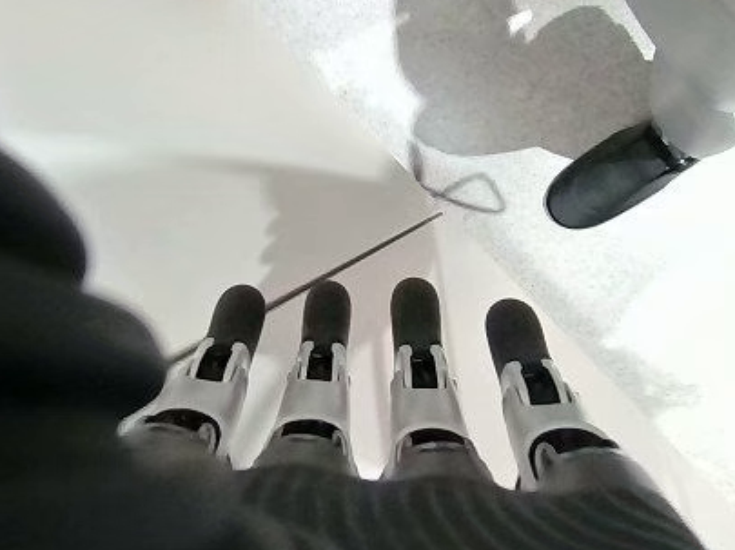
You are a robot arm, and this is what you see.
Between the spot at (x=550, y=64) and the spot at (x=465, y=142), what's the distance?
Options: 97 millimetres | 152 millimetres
97 millimetres
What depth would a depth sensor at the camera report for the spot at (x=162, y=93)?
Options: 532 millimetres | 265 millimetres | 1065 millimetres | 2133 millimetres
265 millimetres
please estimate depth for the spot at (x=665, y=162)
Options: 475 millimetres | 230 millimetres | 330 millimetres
475 millimetres
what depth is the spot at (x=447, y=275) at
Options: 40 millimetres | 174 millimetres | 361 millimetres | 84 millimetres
361 millimetres
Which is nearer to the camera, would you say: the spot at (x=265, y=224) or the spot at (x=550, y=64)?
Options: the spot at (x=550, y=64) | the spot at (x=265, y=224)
the spot at (x=265, y=224)
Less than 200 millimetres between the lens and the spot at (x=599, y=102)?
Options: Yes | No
No
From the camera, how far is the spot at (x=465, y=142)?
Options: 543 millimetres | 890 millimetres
543 millimetres
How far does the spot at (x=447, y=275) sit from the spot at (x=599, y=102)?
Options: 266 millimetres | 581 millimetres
266 millimetres
